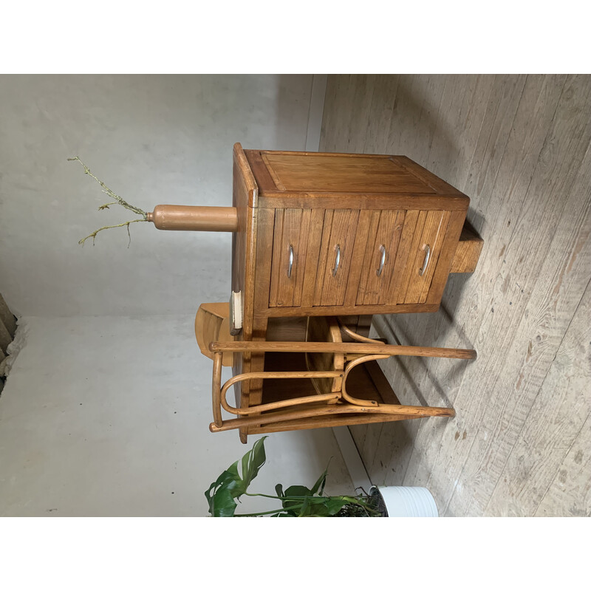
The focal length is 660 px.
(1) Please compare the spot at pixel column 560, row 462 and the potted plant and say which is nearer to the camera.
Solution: the spot at pixel column 560, row 462
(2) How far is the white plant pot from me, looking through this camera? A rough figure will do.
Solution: 213 cm
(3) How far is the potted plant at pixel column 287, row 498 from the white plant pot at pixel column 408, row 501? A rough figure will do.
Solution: 44 cm
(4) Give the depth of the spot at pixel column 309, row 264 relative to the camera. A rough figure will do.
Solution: 175 cm
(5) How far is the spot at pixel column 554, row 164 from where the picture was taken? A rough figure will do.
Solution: 165 cm
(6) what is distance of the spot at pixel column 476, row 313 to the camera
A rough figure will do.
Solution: 199 cm
